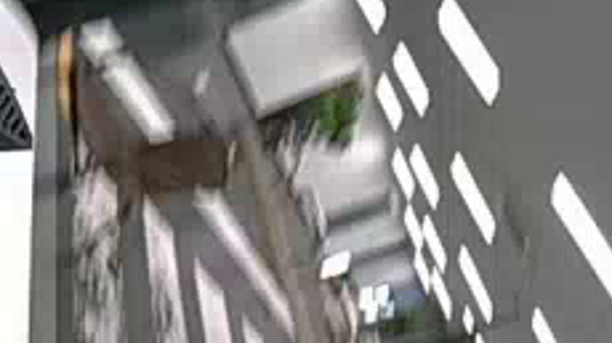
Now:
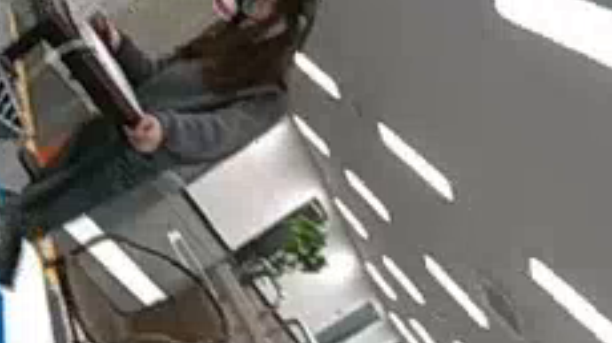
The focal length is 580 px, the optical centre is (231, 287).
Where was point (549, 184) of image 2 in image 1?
[599, 101]
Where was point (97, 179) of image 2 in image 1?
out of view
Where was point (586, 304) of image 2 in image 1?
[595, 234]
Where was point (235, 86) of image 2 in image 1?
out of view
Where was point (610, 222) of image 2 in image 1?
out of view
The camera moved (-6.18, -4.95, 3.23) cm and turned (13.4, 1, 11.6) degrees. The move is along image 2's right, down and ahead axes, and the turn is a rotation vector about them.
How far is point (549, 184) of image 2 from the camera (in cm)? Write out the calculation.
Match in image 1: (599, 101)
Lens distortion: small
Without the rotation = (599, 101) rotated by (-13.4, -1, -11.6) degrees = (536, 179)
Disparity in x = 536 - 549 = -13 px
Pixels from centre = 536 - 231 = 305 px
Depth = (focal length × move right - pixels from centre × move ahead) / disparity = (580 × (-6.18) - 305 × 3.23) / (-13) = (-3584.4 - 985.15) / (-13) = -4569.55 / (-13) = 351.5 cm
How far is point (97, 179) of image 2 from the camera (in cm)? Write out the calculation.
Match in image 1: out of view, so can't triangulate
Depth by eye ≈ 154.3 cm
